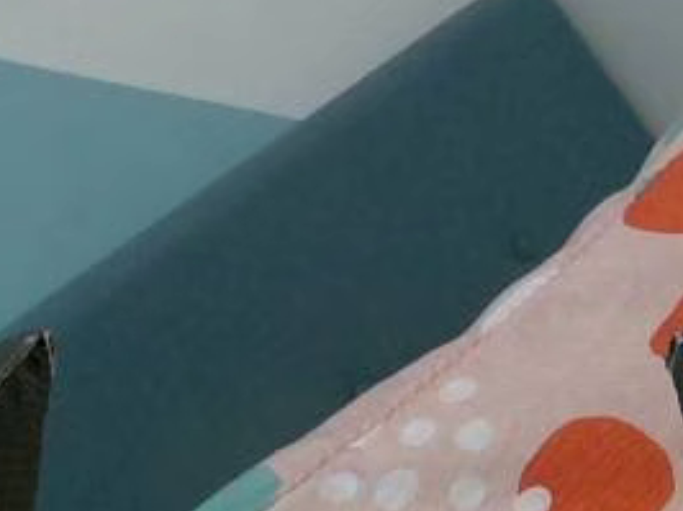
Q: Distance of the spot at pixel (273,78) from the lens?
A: roughly 907 mm
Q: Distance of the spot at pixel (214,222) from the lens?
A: roughly 785 mm
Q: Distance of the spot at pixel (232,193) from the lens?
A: roughly 794 mm
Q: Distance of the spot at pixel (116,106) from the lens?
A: roughly 842 mm
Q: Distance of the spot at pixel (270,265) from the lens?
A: roughly 795 mm
